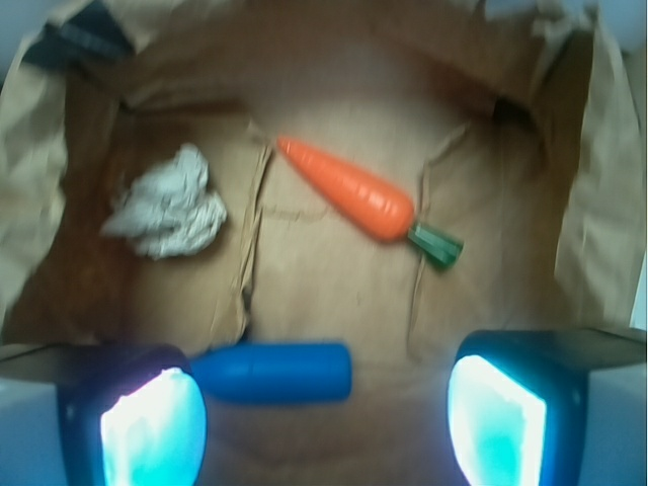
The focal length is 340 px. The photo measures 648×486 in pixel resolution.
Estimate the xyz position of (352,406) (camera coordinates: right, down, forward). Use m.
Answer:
(0.026, 0.090, 0.188)

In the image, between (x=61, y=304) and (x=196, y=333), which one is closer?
(x=61, y=304)

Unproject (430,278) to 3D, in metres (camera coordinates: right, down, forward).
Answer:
(0.074, 0.019, 0.201)

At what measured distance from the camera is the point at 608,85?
96 mm

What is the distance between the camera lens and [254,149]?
20.9cm

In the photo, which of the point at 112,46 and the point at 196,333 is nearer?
the point at 112,46

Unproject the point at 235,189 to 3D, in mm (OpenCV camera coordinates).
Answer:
(-46, -37, 210)

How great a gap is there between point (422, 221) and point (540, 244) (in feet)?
0.225

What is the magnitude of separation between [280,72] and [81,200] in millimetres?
141

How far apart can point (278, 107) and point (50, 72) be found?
0.129 m

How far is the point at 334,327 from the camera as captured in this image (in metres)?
0.206

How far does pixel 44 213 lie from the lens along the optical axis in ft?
0.377

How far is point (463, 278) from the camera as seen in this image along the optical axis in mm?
201

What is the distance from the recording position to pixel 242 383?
0.569 feet

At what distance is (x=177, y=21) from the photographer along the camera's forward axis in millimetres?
125

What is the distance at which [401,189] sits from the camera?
0.206 m

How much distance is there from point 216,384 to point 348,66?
19.6cm

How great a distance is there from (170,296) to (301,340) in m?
0.087

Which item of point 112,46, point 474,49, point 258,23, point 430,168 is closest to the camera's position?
point 112,46

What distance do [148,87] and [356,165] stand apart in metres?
0.133

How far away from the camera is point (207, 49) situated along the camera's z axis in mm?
178

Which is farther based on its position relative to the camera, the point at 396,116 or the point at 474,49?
the point at 396,116

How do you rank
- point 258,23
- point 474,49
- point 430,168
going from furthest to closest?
point 430,168 → point 258,23 → point 474,49
